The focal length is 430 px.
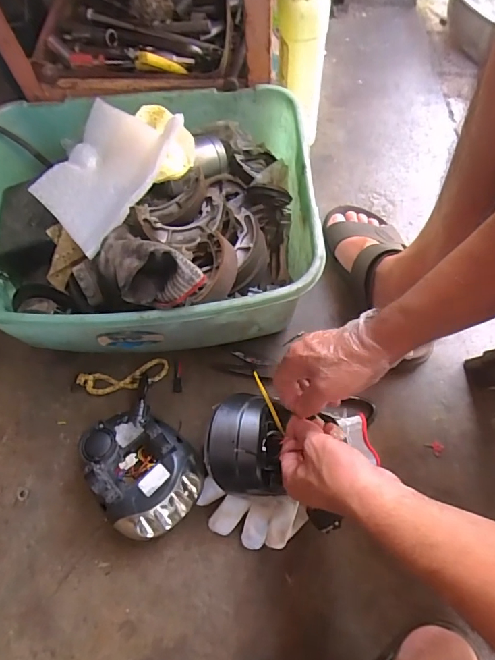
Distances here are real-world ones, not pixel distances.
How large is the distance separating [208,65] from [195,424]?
543mm

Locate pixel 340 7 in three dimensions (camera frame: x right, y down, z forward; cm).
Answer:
(20.5, -71.2, 94.0)

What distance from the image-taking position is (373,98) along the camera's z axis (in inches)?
32.78

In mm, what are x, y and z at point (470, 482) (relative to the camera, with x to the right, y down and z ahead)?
(269, 184, 514)

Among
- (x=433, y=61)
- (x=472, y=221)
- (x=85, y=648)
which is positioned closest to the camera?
(x=472, y=221)

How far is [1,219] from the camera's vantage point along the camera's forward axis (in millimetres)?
579

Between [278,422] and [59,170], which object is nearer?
[278,422]

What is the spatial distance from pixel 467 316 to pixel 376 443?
0.818 ft

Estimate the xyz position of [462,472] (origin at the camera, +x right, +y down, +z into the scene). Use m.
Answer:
(0.262, 0.174, 0.520)

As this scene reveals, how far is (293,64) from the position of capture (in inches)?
24.78

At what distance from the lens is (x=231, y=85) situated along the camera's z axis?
0.591 m

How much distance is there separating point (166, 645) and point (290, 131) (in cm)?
65.8

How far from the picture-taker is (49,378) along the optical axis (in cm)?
59.8

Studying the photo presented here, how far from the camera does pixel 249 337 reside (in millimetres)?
580

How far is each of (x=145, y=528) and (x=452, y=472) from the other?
14.55 inches

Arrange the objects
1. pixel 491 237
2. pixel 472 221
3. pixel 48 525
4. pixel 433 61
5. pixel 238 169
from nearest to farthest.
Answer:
pixel 491 237
pixel 472 221
pixel 48 525
pixel 238 169
pixel 433 61

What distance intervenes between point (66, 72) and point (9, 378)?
18.26 inches

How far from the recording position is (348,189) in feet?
2.394

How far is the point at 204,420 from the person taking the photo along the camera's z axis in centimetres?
56.8

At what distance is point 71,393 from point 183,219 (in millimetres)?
283

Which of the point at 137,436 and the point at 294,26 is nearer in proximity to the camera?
the point at 137,436

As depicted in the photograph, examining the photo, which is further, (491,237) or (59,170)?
(59,170)

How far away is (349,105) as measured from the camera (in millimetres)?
825
